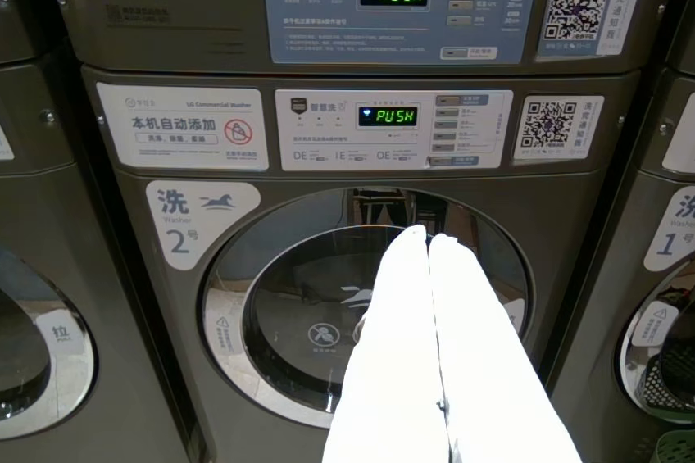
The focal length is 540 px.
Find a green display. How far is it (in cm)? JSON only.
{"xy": [397, 115], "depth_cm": 64.5}
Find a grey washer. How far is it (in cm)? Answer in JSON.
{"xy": [620, 400], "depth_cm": 102.2}
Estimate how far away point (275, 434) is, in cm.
106.3
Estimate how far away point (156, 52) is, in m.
0.58
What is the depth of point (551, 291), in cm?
87.2
